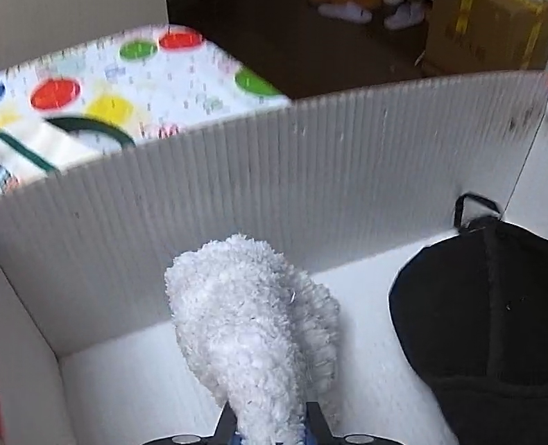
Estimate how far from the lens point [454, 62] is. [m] 1.614
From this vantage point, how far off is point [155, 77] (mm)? 398
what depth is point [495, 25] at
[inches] 54.8
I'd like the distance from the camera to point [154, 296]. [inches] 8.9
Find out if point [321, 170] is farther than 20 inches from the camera No
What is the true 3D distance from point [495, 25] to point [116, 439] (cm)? 156.1
